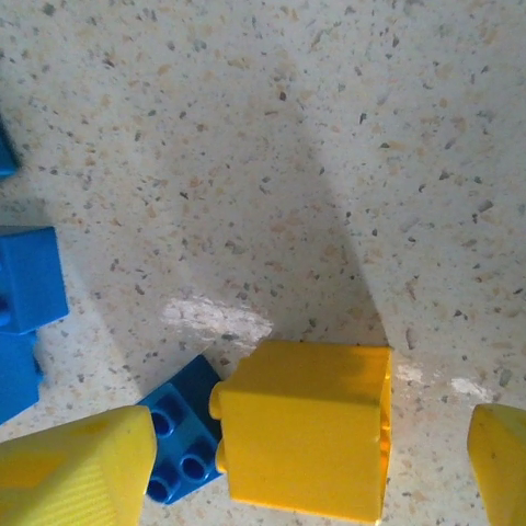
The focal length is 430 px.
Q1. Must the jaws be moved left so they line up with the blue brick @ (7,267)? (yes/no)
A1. Yes.

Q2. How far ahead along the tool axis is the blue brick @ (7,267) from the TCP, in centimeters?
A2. 4.6

